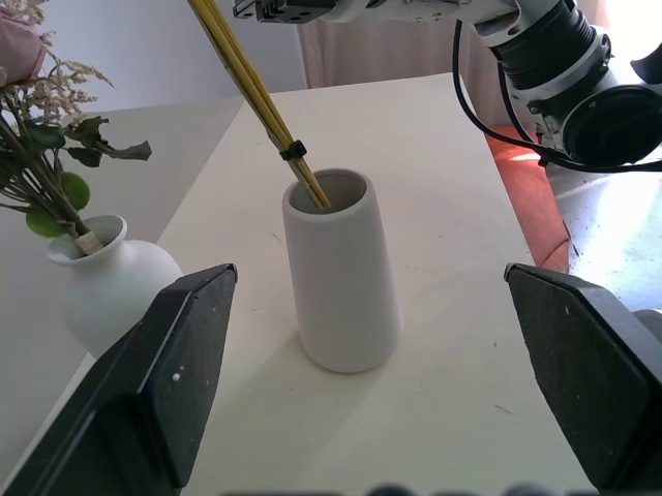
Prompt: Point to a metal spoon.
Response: can't see any metal spoon

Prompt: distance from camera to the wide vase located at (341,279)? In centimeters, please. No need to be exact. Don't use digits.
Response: twenty-six centimetres

